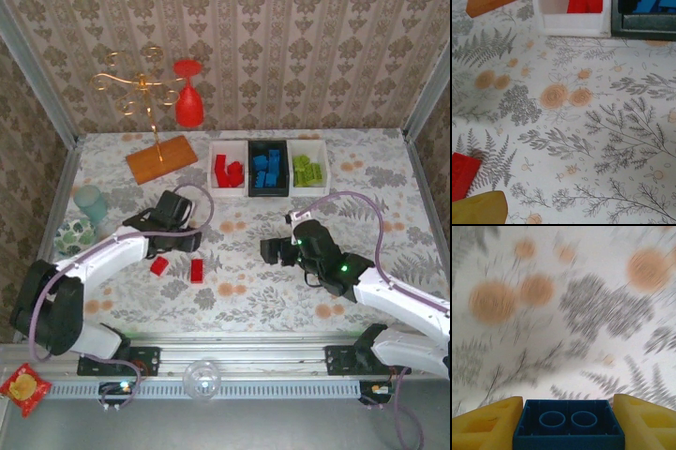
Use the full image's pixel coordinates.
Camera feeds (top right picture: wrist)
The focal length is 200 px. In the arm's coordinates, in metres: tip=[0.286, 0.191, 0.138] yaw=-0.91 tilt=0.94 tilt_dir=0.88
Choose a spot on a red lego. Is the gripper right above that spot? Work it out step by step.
Red lego: at (455, 177)
Going straight down, the gripper lands at: (628, 213)
Gap right in the picture ~ -0.208 m
Gap up in the picture ~ 0.044 m
Picture right, in the arm's axes = (cos(yaw), sin(yaw)) = (cos(-0.91), sin(-0.91)) = (0.614, -0.790)
Picture up, in the arm's axes = (-sin(yaw), cos(yaw)) = (0.790, 0.614)
Move = gap right * picture right + gap up * picture up = -0.208 * (0.614, -0.790) + 0.044 * (0.790, 0.614) = (-0.093, 0.191) m
New position = tip + move = (0.286, 0.191) + (-0.093, 0.191) = (0.193, 0.382) m
Distance to move = sqrt((-0.093)**2 + 0.191**2) = 0.212 m
Lined up (within 0.02 m)? 0.212 >= 0.02, so no
